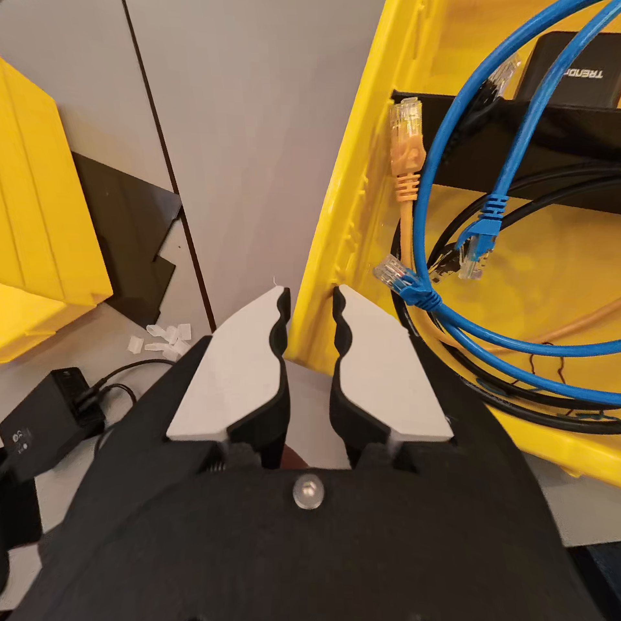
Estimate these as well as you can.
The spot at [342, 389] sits 7.3 centimetres from the camera.
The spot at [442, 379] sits 7.6 centimetres from the camera.
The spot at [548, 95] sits 10.0 centimetres from the camera.
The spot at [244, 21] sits 24.6 centimetres from the camera.
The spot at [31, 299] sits 31.7 centimetres from the camera.
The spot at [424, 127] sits 14.0 centimetres from the camera.
